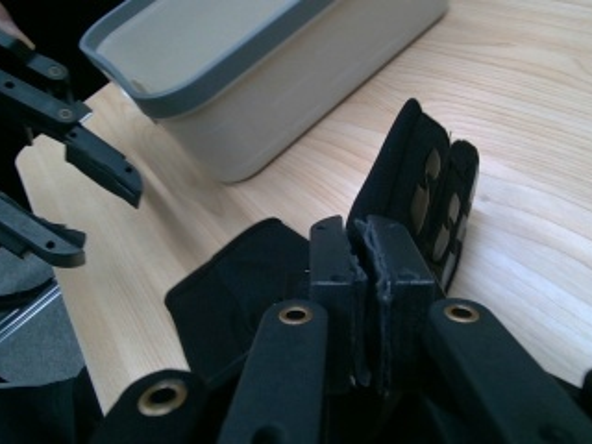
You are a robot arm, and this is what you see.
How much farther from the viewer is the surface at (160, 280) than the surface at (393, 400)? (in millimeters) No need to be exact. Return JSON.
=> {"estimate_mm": 191}
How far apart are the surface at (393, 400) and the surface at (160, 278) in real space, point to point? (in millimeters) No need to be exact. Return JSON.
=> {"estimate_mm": 221}
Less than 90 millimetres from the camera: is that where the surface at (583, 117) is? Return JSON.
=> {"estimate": false}
